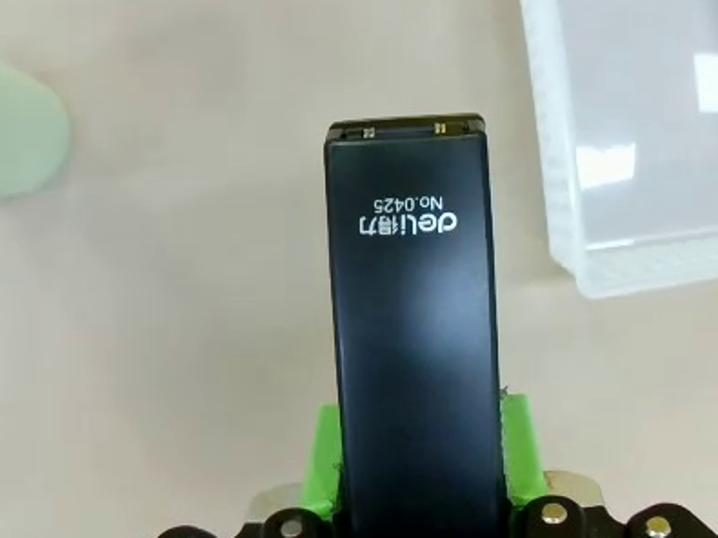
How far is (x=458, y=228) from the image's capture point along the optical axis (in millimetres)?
111

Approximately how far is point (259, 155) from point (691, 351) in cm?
28.8

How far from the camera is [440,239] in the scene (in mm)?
111

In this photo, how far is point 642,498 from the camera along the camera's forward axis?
0.383 m

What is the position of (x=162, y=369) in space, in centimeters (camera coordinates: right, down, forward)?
(-11.3, 5.8, 36.3)

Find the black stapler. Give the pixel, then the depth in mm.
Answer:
(413,273), 112 mm

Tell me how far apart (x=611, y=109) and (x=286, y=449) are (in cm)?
27.4

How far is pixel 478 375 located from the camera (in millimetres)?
112

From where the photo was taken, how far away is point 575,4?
347 millimetres

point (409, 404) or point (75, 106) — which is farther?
point (75, 106)

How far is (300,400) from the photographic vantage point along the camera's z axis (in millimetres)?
367

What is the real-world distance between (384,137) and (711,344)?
1.145 feet

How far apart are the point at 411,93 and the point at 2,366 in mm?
292

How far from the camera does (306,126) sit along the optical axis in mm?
351

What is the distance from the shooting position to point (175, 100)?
0.347m

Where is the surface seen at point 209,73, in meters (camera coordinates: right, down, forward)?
(-0.083, -0.108, 0.346)

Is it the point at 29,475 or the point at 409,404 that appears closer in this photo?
the point at 409,404
